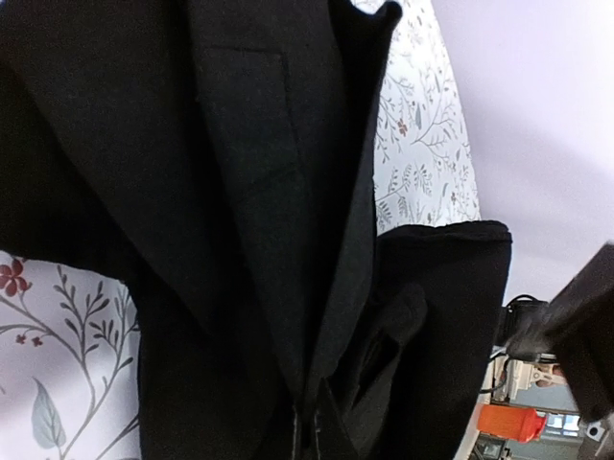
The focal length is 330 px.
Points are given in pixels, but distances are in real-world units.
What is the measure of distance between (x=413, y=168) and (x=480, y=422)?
0.76 metres

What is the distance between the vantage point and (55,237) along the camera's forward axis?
93 millimetres

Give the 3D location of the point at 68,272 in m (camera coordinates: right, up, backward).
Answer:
(-0.088, -0.018, -0.099)

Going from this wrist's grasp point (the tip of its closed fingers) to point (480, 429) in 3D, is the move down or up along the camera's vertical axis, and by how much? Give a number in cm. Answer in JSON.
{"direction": "down", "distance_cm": 48.1}

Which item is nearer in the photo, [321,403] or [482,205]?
[321,403]

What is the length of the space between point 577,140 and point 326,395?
585 mm

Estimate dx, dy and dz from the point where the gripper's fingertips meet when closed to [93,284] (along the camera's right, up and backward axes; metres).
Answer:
(-0.081, 0.029, -0.013)

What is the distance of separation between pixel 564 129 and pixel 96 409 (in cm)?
65.1

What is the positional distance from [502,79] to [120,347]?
2.013 ft

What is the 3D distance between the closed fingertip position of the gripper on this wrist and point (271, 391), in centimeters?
4.8

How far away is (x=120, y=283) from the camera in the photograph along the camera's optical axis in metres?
0.12

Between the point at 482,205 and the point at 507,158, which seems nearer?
the point at 507,158

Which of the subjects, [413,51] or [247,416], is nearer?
[247,416]

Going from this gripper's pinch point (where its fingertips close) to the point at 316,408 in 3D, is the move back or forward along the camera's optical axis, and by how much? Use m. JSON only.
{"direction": "back", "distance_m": 0.020}

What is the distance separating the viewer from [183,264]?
110mm

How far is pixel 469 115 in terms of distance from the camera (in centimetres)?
51.4

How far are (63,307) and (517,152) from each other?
0.63 metres

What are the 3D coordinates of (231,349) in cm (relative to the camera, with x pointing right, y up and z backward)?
(-3.1, -5.3, -13.1)

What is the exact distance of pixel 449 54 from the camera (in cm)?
48.7

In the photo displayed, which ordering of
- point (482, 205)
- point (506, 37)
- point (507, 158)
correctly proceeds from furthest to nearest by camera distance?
point (482, 205)
point (507, 158)
point (506, 37)

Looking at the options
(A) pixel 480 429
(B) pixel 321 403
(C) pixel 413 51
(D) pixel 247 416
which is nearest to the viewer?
(B) pixel 321 403

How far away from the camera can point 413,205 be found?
0.31m

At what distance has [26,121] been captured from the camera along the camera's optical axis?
0.07m

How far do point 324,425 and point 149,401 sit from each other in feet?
0.27

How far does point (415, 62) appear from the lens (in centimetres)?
33.7

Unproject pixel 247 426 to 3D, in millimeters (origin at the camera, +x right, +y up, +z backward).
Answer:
(-25, -88, -123)

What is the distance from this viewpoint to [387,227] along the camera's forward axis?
10.44 inches
